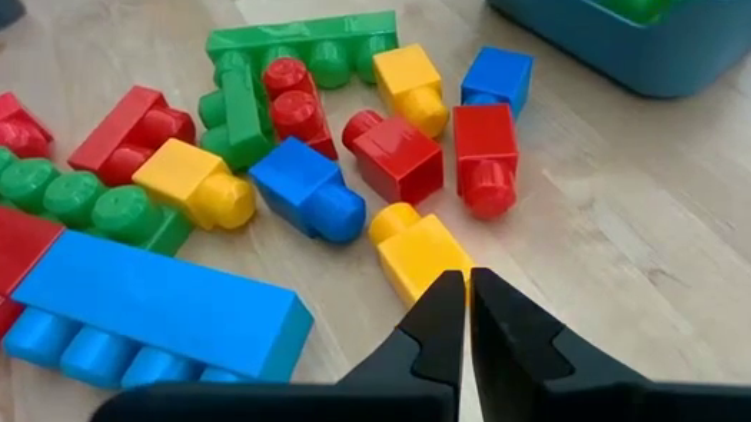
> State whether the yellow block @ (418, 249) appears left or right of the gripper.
Confirmed: left.
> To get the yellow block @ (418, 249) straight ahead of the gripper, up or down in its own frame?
The gripper should go down.
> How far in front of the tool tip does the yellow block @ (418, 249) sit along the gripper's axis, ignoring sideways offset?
The yellow block @ (418, 249) is 90 mm ahead.
